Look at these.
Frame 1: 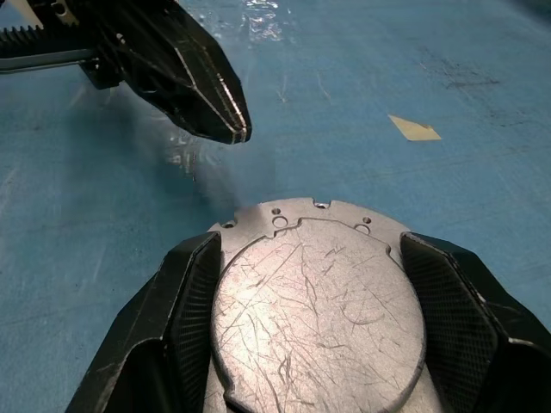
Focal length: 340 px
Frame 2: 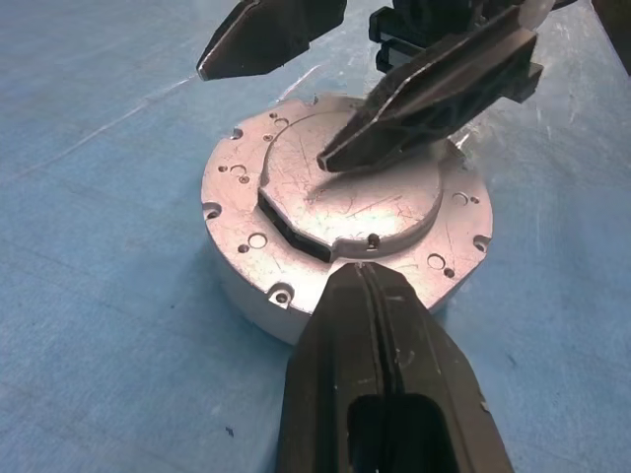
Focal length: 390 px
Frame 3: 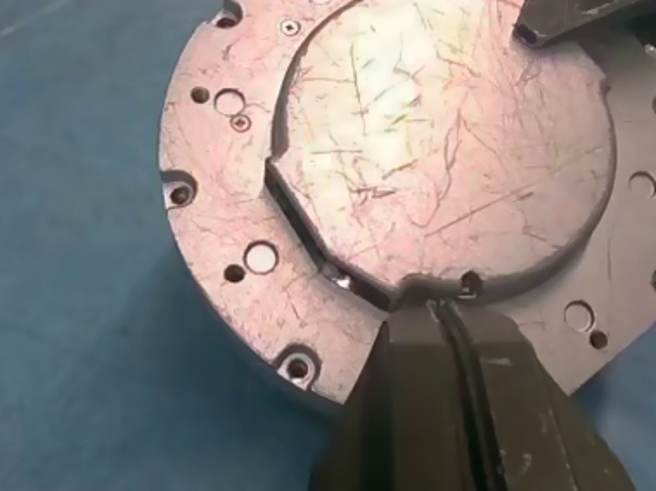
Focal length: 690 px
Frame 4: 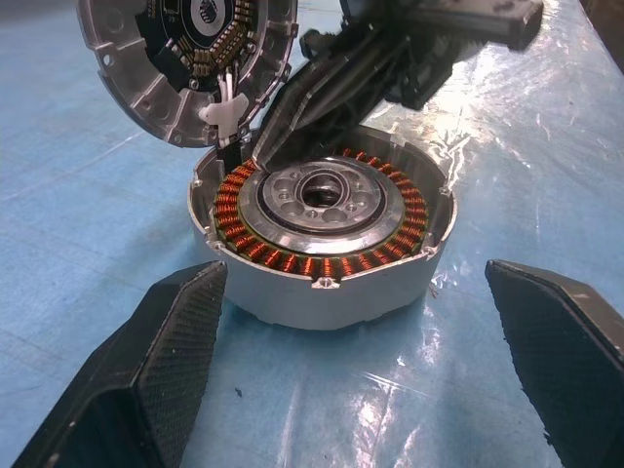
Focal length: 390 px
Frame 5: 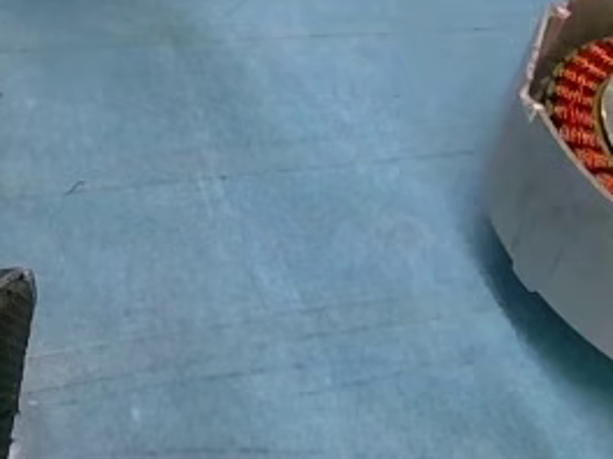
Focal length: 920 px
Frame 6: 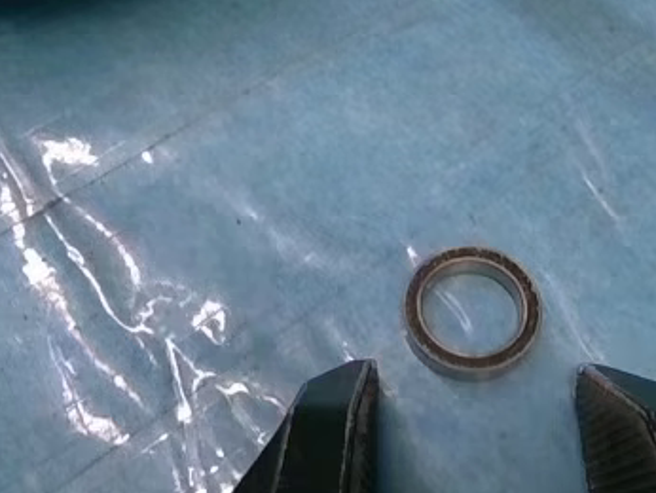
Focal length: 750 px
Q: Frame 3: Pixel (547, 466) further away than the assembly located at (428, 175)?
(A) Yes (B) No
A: B
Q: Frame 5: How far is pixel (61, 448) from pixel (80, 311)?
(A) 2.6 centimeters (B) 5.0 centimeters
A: A
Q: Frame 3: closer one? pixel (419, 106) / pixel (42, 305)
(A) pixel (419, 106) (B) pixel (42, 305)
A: A
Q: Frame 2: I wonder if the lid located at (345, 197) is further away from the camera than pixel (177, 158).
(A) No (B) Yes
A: A
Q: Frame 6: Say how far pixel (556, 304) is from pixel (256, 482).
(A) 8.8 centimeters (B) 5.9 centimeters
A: B
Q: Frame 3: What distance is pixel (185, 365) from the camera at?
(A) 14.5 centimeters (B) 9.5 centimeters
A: A
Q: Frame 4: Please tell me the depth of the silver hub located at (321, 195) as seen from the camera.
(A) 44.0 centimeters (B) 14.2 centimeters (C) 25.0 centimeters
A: B
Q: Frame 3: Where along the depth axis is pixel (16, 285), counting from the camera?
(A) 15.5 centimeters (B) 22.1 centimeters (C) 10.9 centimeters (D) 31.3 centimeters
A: A
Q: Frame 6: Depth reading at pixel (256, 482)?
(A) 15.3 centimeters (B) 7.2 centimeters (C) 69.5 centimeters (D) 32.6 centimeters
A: B
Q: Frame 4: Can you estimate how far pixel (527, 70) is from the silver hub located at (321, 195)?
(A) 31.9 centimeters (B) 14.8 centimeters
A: A
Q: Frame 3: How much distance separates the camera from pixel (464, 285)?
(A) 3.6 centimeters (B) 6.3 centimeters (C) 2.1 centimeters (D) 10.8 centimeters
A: D
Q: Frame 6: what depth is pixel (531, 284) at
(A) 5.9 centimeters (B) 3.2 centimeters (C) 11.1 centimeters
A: C
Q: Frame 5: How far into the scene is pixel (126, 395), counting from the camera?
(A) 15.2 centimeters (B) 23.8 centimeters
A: A
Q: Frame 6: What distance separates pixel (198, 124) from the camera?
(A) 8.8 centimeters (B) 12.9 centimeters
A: B
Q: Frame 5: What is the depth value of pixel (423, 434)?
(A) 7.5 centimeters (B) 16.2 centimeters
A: B
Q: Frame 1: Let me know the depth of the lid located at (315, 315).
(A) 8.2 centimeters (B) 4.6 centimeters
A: A
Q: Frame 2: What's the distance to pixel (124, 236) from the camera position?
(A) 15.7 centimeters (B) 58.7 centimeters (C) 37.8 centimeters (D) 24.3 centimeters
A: A
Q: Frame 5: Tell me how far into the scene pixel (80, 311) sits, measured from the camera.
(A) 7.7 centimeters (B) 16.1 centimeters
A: B
